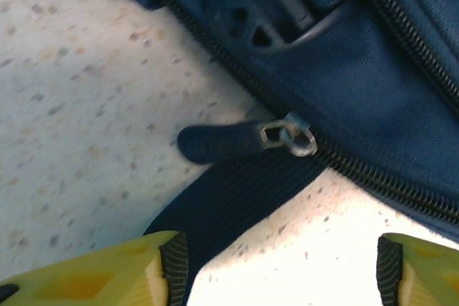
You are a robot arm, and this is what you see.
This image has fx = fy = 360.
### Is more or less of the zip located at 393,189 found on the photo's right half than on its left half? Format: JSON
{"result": "more"}

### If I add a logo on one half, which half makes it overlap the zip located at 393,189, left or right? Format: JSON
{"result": "right"}

